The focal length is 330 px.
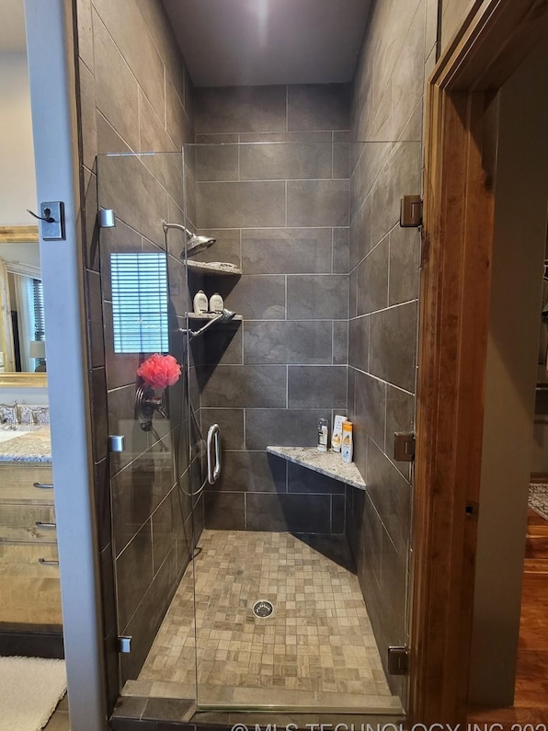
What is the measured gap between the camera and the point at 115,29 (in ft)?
4.07

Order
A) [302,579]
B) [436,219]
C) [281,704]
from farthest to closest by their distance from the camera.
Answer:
[302,579] > [281,704] > [436,219]

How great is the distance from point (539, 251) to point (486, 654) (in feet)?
5.22

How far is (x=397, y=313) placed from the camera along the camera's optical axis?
4.09ft

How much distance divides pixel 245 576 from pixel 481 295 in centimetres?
196

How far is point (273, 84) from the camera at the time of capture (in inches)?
87.7

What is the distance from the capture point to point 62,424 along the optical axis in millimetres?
1095

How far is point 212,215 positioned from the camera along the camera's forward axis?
232cm

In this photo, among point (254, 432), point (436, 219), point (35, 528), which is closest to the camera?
point (436, 219)

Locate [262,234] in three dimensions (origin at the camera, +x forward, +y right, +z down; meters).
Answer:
(2.31, -0.08, -0.92)

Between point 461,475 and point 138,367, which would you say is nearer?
point 461,475

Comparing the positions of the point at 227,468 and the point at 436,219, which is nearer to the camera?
the point at 436,219

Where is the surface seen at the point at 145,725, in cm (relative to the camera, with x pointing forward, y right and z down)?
(119, -46, 129)

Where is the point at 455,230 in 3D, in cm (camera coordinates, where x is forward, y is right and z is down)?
(95, 52, -39)

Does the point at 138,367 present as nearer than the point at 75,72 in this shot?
No

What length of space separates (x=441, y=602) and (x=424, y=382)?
0.70 m

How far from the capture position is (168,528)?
5.83 feet

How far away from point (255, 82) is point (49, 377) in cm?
233

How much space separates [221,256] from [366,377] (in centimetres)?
133

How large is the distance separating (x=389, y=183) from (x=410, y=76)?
0.33m

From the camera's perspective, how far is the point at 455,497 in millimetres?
1011

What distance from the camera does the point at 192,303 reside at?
209cm

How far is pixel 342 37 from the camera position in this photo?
1892mm
